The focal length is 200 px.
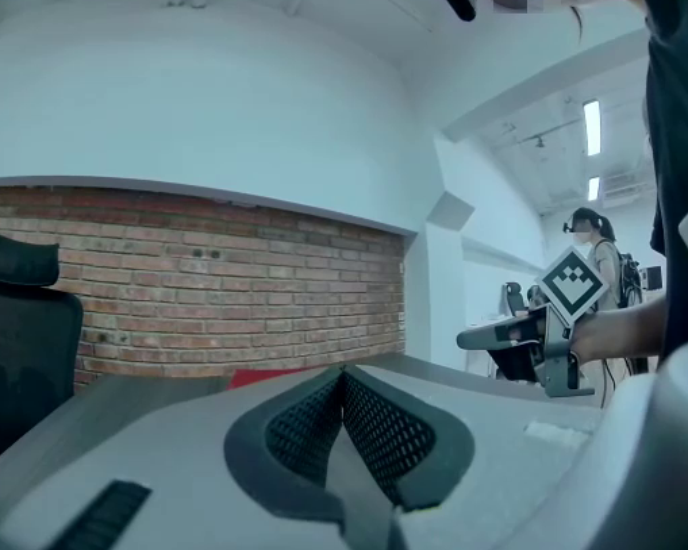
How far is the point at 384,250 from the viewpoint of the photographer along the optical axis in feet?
4.111

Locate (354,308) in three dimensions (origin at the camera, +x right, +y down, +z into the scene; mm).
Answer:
(59, 185, 1106)

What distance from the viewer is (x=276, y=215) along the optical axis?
922 millimetres

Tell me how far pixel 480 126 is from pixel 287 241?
156.3 centimetres

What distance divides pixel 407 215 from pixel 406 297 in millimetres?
531

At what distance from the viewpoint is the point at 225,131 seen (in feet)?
2.240

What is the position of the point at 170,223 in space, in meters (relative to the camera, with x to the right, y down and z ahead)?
(-0.719, -0.203, 0.684)

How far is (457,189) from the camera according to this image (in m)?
1.138

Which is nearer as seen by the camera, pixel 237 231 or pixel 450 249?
pixel 237 231

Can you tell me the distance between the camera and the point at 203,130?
63.6 centimetres

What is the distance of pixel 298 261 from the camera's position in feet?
3.160

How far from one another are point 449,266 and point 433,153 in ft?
2.461

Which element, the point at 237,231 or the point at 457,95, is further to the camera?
the point at 457,95

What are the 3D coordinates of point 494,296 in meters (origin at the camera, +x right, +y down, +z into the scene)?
(1.722, 0.270, 2.048)

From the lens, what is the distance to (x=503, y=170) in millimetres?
2552

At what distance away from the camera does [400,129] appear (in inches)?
49.45

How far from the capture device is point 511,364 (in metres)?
0.185

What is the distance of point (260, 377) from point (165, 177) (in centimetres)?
78.9

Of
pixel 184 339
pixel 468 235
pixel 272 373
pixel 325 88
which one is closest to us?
pixel 272 373

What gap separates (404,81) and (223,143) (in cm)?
181.0

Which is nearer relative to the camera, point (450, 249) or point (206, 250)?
point (206, 250)

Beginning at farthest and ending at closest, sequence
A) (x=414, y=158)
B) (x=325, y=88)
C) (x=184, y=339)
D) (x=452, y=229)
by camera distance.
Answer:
(x=452, y=229), (x=414, y=158), (x=325, y=88), (x=184, y=339)

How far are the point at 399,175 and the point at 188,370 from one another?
151.3 cm
